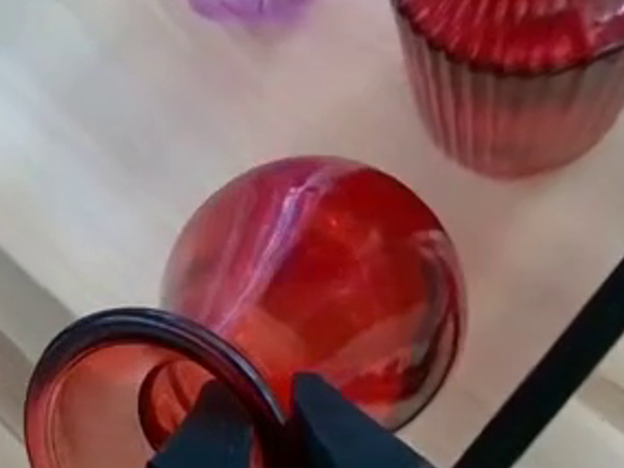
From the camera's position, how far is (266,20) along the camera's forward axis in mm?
240

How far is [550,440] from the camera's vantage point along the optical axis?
0.349m

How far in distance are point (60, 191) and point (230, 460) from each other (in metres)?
0.209

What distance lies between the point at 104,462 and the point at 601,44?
0.382 ft

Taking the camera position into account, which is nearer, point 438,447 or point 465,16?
point 465,16

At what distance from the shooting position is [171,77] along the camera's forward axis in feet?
0.842

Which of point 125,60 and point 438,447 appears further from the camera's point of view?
point 125,60

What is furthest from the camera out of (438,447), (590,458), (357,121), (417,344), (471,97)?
(590,458)

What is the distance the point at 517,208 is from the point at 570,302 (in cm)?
3.1

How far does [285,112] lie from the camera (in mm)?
245

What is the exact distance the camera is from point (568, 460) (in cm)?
34.6

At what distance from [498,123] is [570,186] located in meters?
0.059

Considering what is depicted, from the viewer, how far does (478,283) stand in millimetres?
224

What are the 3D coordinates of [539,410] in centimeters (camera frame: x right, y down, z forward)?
(5.6, 4.5, 18.7)

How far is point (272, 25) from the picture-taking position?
24.8 cm

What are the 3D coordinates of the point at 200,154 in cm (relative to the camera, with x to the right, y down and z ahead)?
(-4.0, -2.8, 25.0)

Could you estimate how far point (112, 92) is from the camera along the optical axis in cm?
26.1

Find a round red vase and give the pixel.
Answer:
(327,287)
